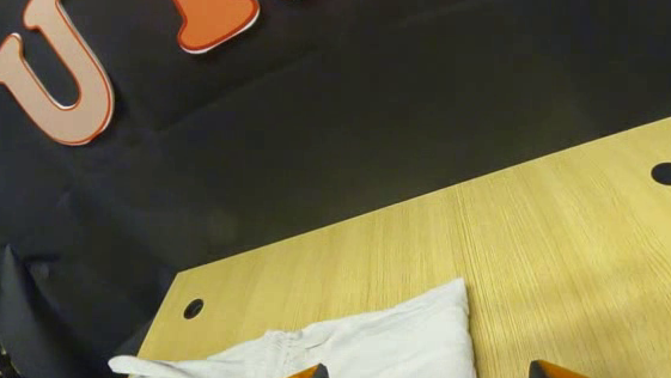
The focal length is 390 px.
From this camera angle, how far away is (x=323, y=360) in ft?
1.33

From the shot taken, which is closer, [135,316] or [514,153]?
[514,153]

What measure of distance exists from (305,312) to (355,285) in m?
0.09

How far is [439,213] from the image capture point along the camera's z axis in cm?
56.2

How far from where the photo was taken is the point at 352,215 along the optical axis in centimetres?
65.4

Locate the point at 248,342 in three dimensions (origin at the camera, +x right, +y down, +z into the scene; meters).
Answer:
(-0.137, 0.247, 0.508)

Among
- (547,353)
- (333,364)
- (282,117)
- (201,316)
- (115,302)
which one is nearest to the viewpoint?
(547,353)

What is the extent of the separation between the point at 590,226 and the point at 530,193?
0.12m

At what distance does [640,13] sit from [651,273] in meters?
0.38

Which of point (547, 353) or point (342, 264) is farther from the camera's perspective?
point (342, 264)

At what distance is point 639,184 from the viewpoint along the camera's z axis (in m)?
0.39

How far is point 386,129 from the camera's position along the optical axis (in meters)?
0.52

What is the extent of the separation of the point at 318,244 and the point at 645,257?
0.50 metres

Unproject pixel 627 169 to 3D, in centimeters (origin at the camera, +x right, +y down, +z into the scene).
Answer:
(40.4, -3.8, 42.2)

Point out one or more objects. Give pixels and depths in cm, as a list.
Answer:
- trousers (370, 377): 34.6 cm
- pale wood-grain worktop (633, 281): 29.8 cm

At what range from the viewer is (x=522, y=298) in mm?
366

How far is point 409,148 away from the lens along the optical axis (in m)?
0.54

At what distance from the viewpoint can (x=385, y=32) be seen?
417 mm
